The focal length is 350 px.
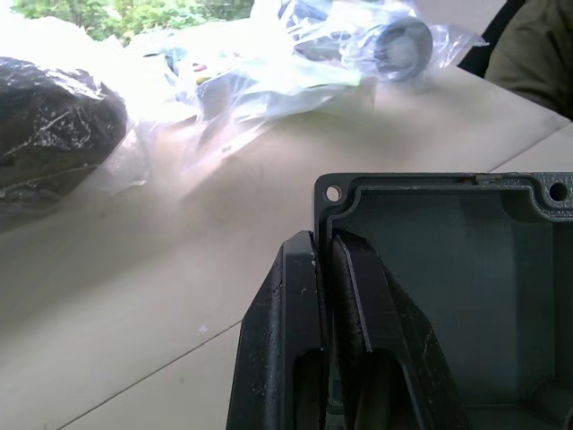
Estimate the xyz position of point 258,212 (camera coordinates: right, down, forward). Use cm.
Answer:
(-2.7, -0.1, 32.3)

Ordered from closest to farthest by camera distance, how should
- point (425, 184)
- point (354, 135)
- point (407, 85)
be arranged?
point (425, 184), point (354, 135), point (407, 85)

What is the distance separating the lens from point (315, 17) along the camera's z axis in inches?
17.67

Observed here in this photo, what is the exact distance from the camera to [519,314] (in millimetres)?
103

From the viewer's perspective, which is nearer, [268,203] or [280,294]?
[280,294]

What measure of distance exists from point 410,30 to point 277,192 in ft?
0.88

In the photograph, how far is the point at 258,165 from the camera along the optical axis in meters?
0.37

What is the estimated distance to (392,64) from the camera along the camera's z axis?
1.467 feet

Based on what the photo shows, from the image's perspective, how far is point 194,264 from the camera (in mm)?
278

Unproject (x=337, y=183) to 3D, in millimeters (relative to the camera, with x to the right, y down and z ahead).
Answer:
(13, -8, 90)

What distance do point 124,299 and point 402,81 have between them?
0.43 meters

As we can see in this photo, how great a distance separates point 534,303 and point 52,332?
0.874 feet

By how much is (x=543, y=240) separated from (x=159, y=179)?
320 millimetres

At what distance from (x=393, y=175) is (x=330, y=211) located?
18 mm

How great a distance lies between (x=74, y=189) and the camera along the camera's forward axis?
1.004 ft

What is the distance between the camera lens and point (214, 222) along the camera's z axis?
311 mm

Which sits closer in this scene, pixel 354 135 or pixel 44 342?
pixel 44 342

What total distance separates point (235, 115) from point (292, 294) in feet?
1.07

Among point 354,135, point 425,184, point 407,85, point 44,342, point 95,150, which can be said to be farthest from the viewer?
point 407,85

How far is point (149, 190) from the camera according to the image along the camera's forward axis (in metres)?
0.34

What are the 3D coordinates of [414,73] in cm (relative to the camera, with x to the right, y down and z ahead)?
(16.7, -18.4, 45.8)

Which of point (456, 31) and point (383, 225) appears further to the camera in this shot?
point (456, 31)

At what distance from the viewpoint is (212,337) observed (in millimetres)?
237
